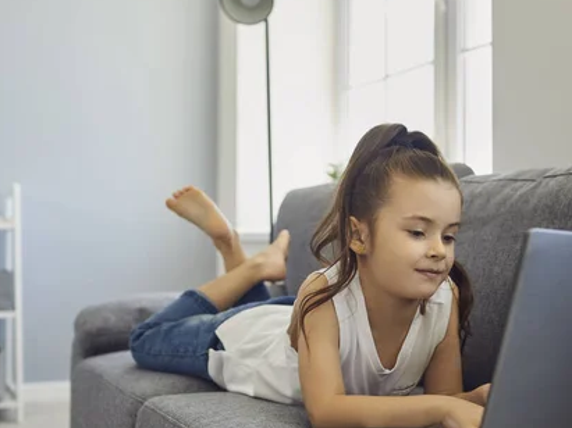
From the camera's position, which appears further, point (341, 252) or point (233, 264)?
point (233, 264)

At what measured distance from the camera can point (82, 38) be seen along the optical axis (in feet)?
12.7

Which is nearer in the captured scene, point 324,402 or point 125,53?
point 324,402

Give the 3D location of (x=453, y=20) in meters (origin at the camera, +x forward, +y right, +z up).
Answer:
(2.92, 0.57, 0.66)

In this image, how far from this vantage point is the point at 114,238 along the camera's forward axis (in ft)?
12.9

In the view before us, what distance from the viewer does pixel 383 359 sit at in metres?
1.41

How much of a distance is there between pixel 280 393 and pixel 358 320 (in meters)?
0.27

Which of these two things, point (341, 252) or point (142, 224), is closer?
point (341, 252)

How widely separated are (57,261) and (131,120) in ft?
2.43

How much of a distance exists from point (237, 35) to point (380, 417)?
9.71ft

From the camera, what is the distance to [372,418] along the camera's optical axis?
115 cm

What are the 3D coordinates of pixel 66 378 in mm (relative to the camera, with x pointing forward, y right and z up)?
(3828, -1001, -751)

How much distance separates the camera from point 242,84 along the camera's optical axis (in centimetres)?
388

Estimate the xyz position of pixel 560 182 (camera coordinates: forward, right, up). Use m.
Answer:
(1.47, 0.47, 0.05)

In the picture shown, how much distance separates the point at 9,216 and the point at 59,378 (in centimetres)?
82

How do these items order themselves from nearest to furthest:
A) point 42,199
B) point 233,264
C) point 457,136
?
point 233,264 → point 457,136 → point 42,199

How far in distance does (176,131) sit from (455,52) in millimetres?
1590

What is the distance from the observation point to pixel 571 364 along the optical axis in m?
0.85

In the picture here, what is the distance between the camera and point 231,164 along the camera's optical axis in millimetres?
3926

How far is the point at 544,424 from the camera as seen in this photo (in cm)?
86

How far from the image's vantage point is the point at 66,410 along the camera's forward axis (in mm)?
3586

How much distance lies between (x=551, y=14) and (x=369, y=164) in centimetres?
112

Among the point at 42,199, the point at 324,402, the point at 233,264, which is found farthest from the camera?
the point at 42,199
